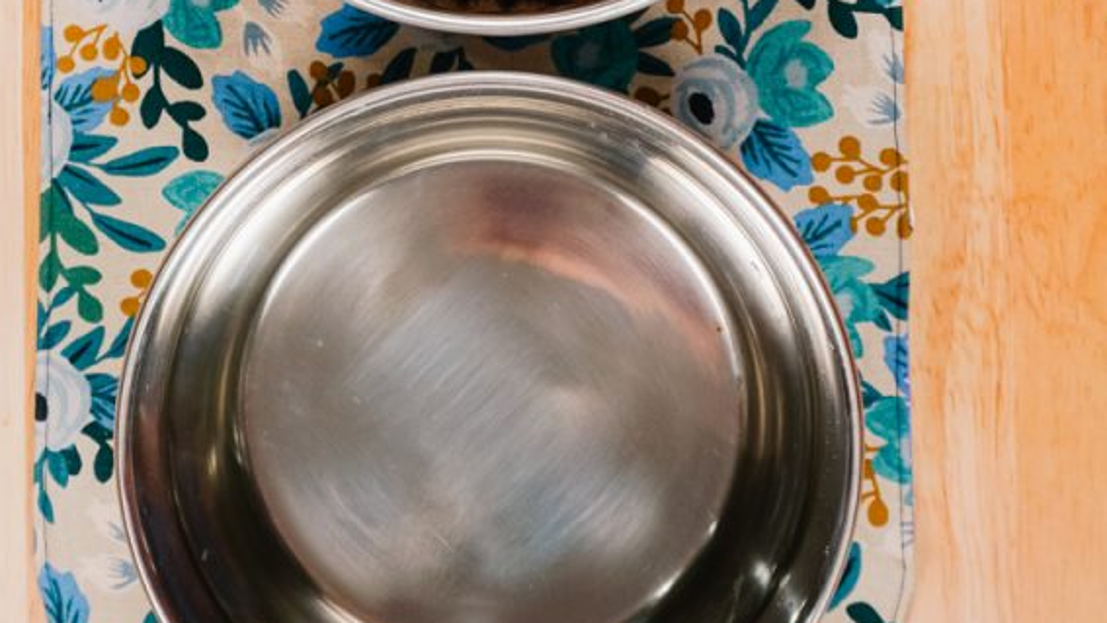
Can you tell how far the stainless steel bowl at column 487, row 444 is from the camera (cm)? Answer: 50
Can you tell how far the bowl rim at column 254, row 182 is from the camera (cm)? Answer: 48
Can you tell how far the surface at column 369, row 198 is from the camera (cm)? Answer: 50
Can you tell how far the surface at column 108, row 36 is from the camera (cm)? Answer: 51
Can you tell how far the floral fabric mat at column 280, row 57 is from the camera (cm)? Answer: 51
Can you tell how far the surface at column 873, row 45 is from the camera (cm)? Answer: 51
